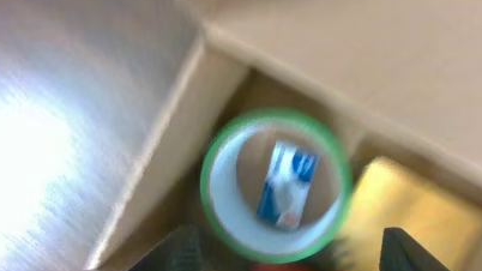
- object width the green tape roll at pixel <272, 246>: 9.0 cm.
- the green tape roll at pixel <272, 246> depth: 23.5 cm.
